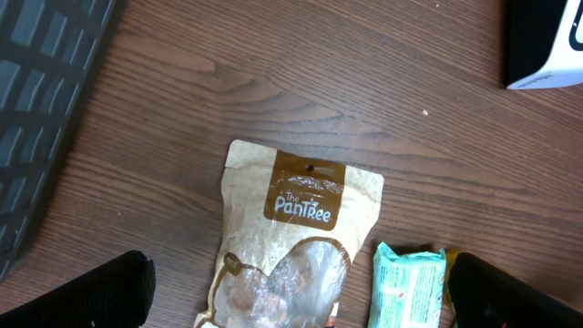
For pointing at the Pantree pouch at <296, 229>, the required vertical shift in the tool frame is down.
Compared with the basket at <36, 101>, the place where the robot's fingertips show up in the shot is lower.
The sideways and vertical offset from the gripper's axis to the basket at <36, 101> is 16.3 centimeters left and 2.6 centimeters up.
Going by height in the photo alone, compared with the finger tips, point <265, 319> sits lower.
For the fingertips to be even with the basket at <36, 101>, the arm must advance 11.5 centimeters.
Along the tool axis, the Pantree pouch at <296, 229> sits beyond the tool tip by 14.4 centimeters.
